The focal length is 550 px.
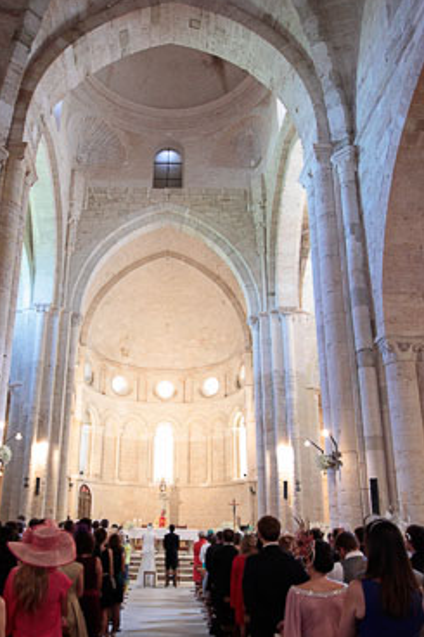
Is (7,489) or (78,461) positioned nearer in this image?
(7,489)

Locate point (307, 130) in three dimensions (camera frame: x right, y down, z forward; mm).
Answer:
(2353, -4700, 14691)

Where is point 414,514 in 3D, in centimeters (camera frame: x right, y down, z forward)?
(335, 329, 936)

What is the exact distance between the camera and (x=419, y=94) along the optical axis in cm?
959

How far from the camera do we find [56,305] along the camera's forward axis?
70.7 feet

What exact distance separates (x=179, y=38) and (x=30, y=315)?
36.6ft

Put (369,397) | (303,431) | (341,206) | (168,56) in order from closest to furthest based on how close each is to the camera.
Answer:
(369,397), (341,206), (303,431), (168,56)

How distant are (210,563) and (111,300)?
877 inches

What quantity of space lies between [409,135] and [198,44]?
969 centimetres

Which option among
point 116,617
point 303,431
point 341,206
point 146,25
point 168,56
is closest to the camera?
point 116,617

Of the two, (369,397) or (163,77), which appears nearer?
(369,397)

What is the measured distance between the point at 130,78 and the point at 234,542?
72.4ft

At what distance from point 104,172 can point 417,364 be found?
736 inches

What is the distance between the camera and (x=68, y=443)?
2096cm

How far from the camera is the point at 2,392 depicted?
11.6 m

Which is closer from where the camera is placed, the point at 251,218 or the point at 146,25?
the point at 146,25

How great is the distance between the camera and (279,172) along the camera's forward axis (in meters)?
21.8

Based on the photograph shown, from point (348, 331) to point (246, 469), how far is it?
1695cm

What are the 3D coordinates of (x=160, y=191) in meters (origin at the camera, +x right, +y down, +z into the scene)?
(-2.38, -5.66, 25.25)

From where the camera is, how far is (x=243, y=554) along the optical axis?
6.69 meters

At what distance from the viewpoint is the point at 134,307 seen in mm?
30564

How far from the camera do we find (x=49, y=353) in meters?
20.9

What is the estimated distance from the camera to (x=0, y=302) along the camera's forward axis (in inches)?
455
